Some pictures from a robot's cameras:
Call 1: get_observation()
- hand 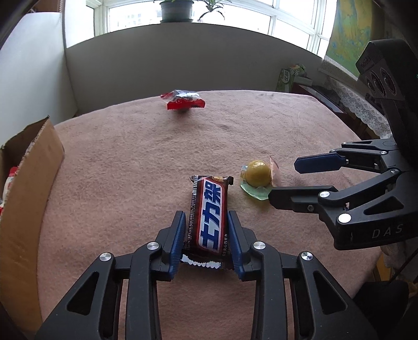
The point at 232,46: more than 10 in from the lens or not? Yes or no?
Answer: yes
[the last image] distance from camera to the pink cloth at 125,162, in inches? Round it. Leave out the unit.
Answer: 6
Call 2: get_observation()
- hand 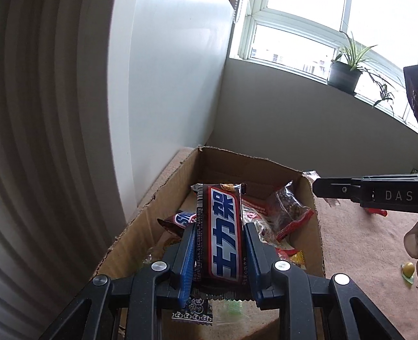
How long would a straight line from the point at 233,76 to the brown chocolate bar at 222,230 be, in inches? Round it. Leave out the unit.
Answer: 28
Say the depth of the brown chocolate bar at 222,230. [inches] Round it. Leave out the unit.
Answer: 4
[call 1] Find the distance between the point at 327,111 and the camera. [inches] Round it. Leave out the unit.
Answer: 13
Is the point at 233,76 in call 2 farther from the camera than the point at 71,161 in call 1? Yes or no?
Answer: yes
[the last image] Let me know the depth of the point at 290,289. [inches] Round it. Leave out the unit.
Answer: 2
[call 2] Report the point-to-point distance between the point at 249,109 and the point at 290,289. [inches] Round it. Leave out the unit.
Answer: 30
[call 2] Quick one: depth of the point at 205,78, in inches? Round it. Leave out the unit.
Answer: 19
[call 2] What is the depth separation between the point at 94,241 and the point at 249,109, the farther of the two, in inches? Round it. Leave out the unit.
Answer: 18
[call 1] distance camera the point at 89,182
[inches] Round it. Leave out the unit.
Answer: 6
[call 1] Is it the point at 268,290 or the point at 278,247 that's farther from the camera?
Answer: point at 278,247
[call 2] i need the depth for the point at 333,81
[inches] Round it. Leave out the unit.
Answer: 25
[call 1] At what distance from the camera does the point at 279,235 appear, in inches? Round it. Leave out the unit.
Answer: 5
